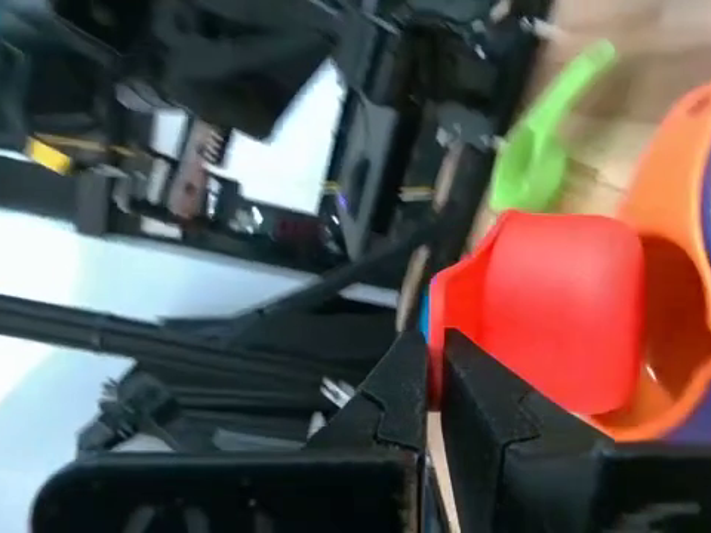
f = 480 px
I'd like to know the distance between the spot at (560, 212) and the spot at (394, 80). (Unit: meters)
Around 0.20 meters.
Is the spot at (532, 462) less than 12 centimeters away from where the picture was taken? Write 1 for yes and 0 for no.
1
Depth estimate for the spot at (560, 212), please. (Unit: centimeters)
Around 34 centimeters.
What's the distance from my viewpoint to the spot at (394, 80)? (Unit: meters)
Around 0.44 meters.
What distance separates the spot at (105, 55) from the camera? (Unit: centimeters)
Around 24 centimeters.
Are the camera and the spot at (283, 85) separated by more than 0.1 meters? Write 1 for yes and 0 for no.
1
